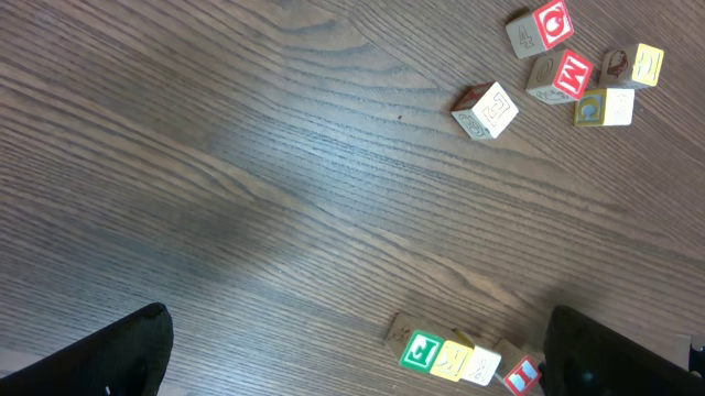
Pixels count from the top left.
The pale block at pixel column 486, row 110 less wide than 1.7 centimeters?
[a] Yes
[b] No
[b] No
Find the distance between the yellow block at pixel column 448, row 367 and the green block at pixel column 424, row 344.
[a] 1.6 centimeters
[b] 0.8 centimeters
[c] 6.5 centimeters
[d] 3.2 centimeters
[d] 3.2 centimeters
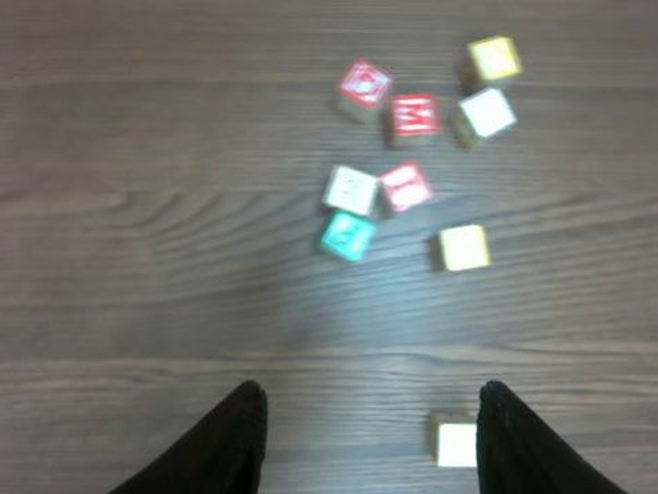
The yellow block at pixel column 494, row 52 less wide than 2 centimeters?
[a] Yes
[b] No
[b] No
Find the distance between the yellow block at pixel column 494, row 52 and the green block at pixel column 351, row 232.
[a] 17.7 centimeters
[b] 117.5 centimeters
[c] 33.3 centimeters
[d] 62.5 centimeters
[a] 17.7 centimeters
